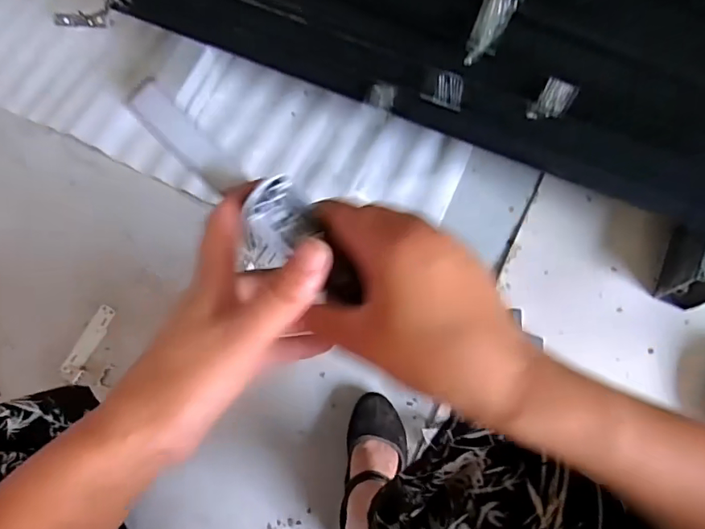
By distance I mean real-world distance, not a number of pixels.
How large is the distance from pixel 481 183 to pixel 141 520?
850 millimetres

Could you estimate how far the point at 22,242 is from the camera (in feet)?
2.849

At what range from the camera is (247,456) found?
2.402 feet

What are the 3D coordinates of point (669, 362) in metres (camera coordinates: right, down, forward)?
(0.538, 0.174, 0.896)

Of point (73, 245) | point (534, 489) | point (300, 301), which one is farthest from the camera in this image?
point (73, 245)

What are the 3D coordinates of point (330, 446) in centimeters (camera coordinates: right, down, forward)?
(-3.7, 29.4, 76.2)

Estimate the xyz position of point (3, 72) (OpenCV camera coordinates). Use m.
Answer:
(-0.732, -0.401, 0.989)

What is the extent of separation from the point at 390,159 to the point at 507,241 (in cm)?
26.8

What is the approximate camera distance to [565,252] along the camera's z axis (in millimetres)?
966

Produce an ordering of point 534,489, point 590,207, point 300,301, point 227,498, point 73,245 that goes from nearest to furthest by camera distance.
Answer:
point 300,301, point 534,489, point 227,498, point 73,245, point 590,207

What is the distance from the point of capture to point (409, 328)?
22.0 centimetres

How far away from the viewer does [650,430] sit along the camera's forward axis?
0.722 ft

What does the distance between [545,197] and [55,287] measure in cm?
94.2

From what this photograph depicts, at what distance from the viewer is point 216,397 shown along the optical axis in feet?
0.652

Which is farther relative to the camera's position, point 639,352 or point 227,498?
point 639,352

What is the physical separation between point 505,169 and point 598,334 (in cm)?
35.6

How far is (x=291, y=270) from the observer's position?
0.217 meters

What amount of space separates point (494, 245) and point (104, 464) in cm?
85.9

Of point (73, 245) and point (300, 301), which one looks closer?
point (300, 301)

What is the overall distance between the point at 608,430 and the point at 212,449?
0.640 metres

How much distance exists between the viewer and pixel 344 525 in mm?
682

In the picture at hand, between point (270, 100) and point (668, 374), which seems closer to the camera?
point (668, 374)

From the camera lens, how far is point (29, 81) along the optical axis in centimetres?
97.7
